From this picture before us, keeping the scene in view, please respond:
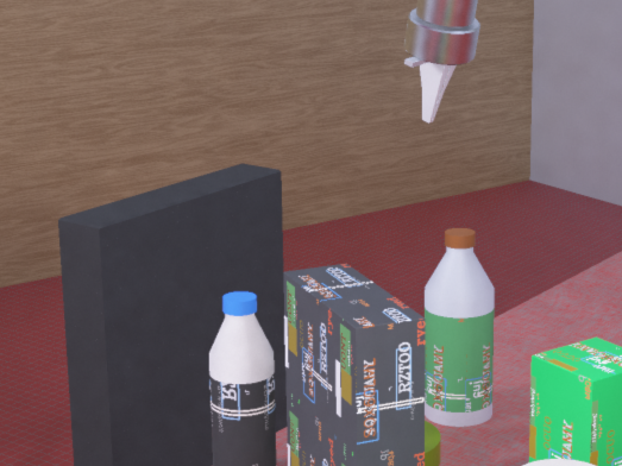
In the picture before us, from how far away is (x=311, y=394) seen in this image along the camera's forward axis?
130.2 centimetres

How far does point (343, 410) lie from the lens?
123.5 centimetres

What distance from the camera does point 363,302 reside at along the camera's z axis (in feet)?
4.092

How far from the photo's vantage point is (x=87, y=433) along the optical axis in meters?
2.929

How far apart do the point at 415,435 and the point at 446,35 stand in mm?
508

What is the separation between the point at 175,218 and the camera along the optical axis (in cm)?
293.6

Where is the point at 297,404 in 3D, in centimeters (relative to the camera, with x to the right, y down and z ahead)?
(-1.1, 14.9, 133.7)

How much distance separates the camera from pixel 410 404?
48.21 inches

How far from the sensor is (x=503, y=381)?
1650mm

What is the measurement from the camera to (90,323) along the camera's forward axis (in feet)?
9.352

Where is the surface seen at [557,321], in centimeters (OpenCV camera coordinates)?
(29.3, 10.6, 183.0)

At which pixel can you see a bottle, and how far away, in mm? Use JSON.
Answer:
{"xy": [243, 400], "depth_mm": 1375}
